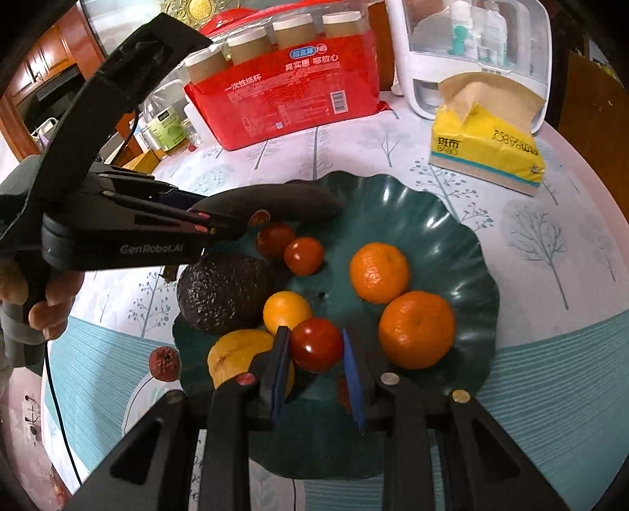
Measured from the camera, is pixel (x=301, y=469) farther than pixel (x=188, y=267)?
no

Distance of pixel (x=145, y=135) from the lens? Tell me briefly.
Around 416 mm.

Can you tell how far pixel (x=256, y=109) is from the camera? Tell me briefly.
Pixel (x=256, y=109) sits about 293 mm away.

